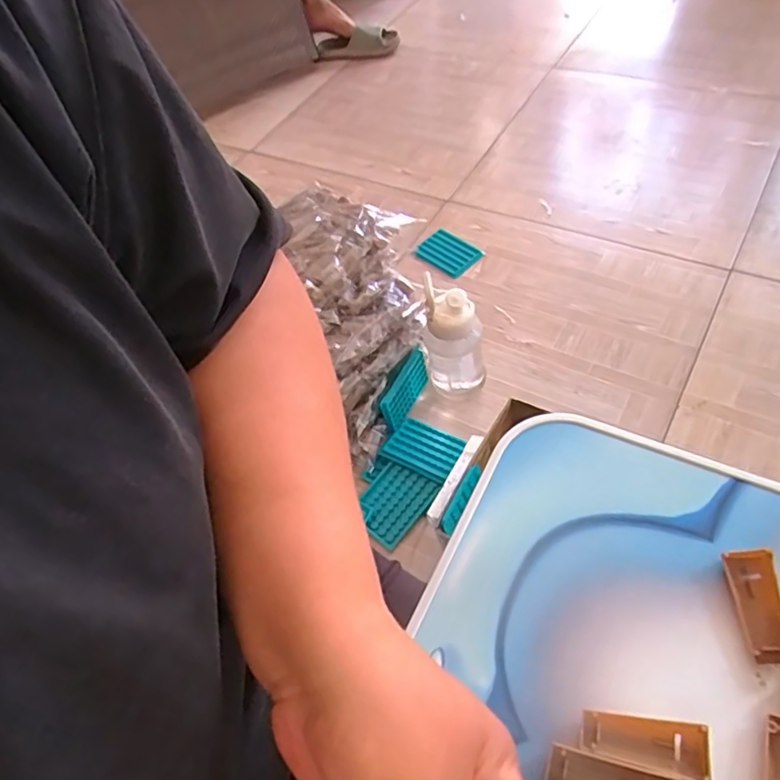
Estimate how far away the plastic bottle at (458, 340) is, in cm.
91.6
